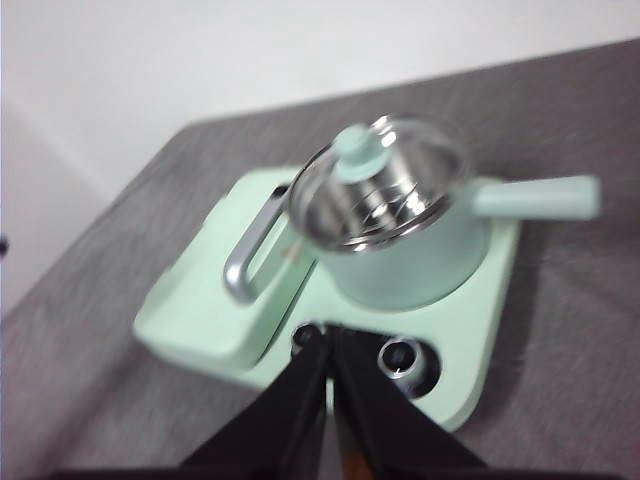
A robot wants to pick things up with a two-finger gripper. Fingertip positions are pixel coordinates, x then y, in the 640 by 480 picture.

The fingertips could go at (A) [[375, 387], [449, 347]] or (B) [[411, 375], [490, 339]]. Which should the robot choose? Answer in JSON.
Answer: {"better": "A", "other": "finger_hits_object"}

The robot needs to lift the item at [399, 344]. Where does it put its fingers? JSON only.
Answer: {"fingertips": [[362, 377], [456, 351]]}

